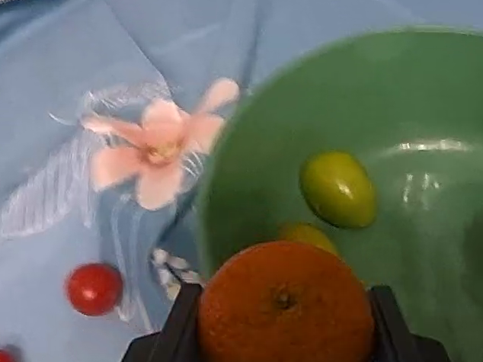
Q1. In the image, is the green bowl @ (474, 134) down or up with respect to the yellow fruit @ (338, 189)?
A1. up

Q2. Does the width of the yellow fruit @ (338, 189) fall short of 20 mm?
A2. No

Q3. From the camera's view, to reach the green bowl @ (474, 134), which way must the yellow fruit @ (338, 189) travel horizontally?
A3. right

